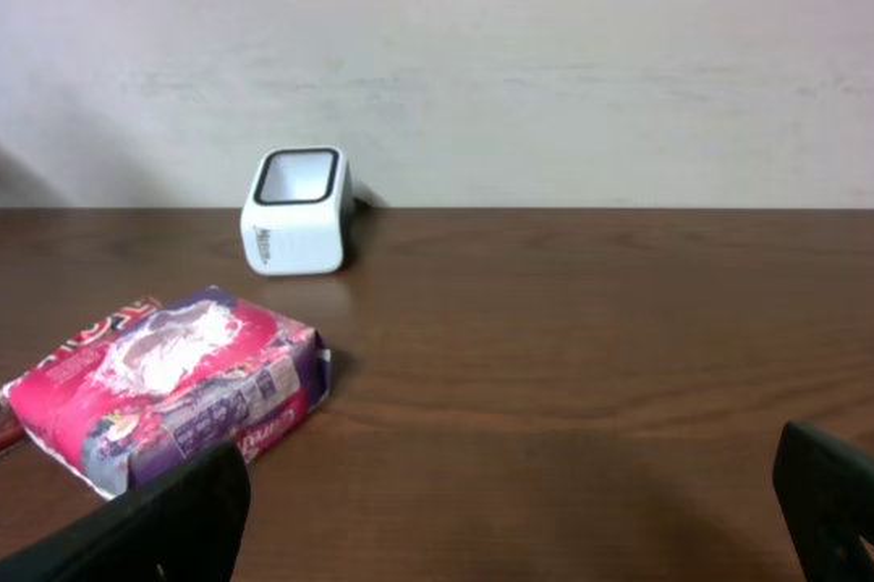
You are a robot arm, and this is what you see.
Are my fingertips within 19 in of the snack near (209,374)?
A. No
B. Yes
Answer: B. Yes
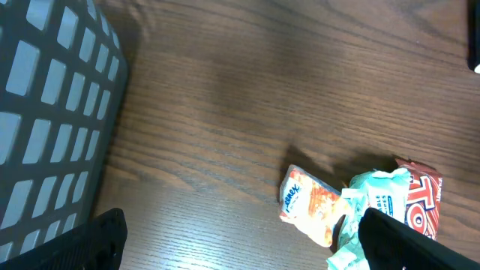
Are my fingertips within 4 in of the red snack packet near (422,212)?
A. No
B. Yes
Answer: A. No
